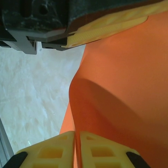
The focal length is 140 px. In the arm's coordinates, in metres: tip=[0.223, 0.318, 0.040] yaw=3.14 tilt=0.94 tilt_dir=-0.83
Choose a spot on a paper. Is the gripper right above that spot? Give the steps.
Paper: at (132, 77)
Going straight down, the gripper lands at: (97, 133)
Gap right in the image ≈ 0.032 m
Gap up in the image ≈ 0.041 m
Image right, in the arm's axes = (cos(yaw), sin(yaw)) = (cos(3.14), sin(3.14)) = (-1.000, 0.002)
Image up, in the arm's axes = (-sin(yaw), cos(yaw)) = (-0.002, -1.000)
Move = gap right * image right + gap up * image up = 0.032 * (-1.000, 0.002) + 0.041 * (-0.002, -1.000) = (-0.032, -0.041) m
Goal = tip + move = (0.223, 0.318) + (-0.032, -0.041) = (0.191, 0.277) m
Length of the move = sqrt((-0.032)^2 + (-0.041)^2) = 0.052 m
Lined up (within 0.02 m)? 0.052 >= 0.02, so no
